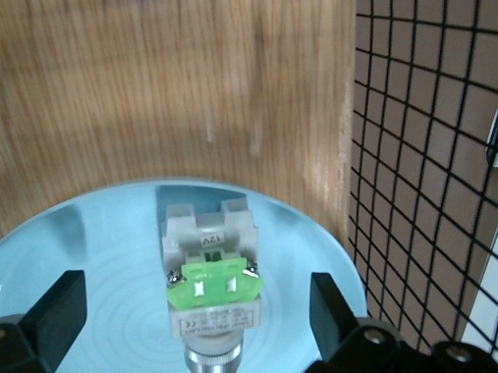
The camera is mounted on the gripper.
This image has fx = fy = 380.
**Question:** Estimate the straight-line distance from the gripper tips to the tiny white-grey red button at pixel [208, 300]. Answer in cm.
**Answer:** Around 1.9 cm

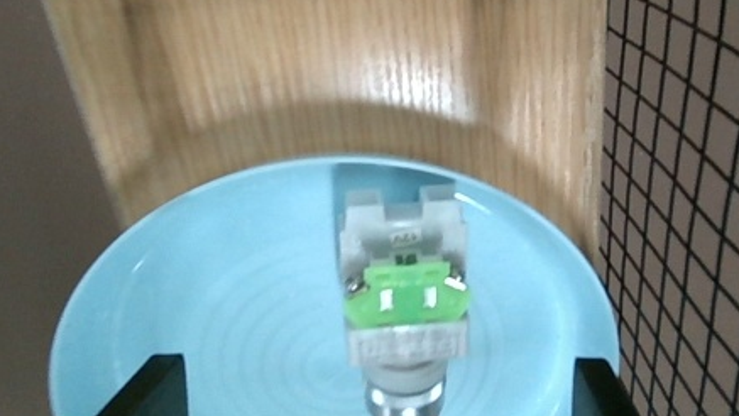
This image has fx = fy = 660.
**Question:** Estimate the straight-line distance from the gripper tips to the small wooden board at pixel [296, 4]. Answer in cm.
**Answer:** Around 10.6 cm

